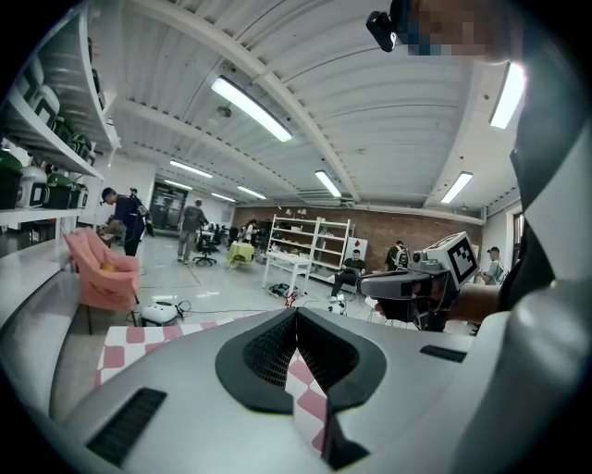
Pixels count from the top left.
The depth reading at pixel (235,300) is 2.1 m.
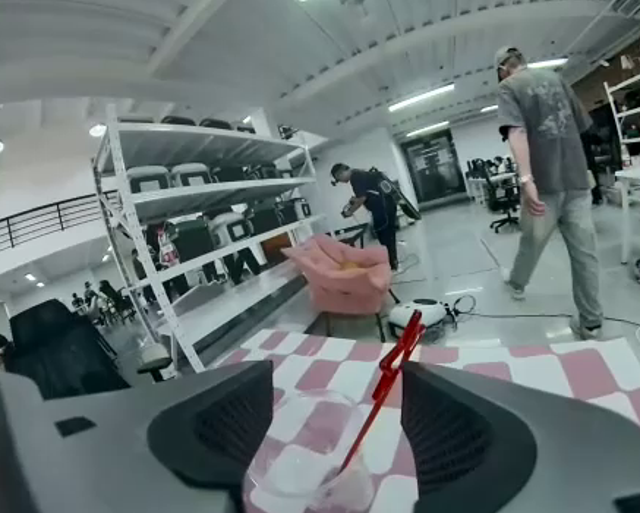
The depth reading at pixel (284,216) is 2.1 m.
